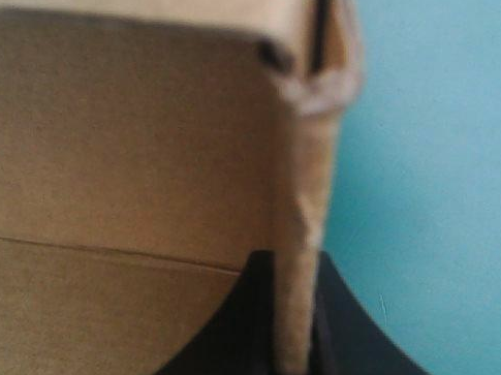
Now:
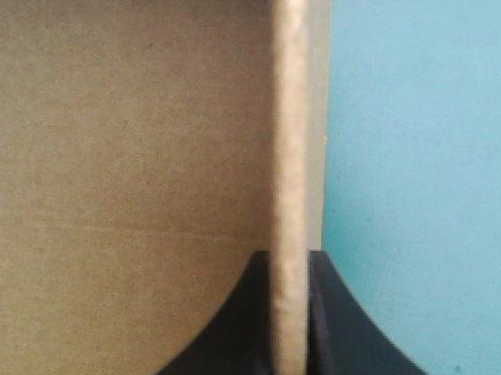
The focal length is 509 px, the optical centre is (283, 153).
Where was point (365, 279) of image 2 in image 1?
[401, 299]
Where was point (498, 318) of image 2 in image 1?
out of view
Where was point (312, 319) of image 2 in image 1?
on the gripper
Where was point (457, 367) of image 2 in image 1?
out of view
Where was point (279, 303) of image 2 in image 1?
moved
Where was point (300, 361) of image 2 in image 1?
moved
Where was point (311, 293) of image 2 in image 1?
on the gripper
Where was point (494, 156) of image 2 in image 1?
out of view
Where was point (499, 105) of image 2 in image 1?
out of view
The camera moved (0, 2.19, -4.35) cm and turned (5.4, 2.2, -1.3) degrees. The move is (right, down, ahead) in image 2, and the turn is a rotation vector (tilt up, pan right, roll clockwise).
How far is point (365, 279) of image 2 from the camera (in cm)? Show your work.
In image 1: (401, 299)
Lens distortion: small
Without the rotation = (401, 299) rotated by (-5.4, -2.2, 1.3) degrees = (380, 354)
Parallax in y = 354 − 279 = 75 px
Pixels from centre = 354 − 153 = 201 px
Depth = (focal length × move down − pixels from centre × move ahead) / parallax = (509 × 2.19 − 201 × (-4.35)) / 75 = (1114.71 − (-874.35)) / 75 = 1989.06 / 75 = 26.5 cm
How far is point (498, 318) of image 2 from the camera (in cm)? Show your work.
In image 1: out of view, so can't triangulate
Depth by eye ≈ 26.5 cm
